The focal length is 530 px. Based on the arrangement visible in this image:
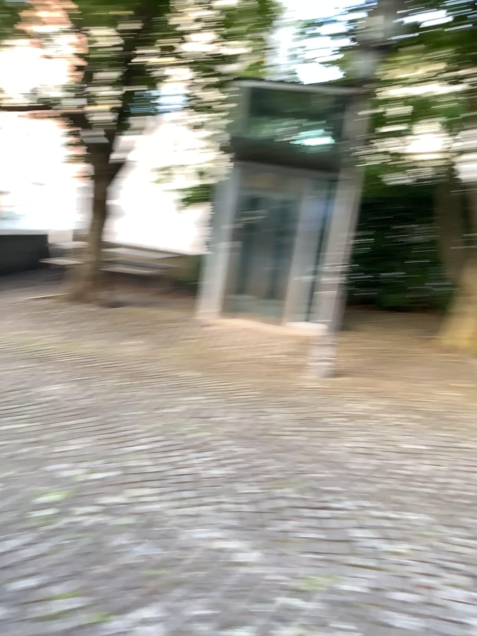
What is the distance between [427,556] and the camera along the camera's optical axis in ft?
7.14

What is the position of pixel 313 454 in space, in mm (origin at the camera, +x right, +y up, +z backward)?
(458, -872, -3199)

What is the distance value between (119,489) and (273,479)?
2.63 feet

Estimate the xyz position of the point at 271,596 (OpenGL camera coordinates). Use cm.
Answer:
(12, -102, -188)

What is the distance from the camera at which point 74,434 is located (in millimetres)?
3244

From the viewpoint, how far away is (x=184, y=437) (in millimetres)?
3334

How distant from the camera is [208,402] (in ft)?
13.5

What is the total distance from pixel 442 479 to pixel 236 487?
1.20m

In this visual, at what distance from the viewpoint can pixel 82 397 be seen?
398 centimetres

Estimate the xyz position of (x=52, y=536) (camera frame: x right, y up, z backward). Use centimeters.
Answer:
(-75, -91, -213)

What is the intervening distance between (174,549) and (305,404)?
7.44 ft

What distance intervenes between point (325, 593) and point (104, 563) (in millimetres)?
825

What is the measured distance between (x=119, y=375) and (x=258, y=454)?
1946 mm

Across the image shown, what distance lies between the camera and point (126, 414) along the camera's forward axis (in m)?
3.68

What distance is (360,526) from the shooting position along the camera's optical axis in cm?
238

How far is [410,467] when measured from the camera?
123 inches

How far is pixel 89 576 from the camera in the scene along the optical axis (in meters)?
1.90
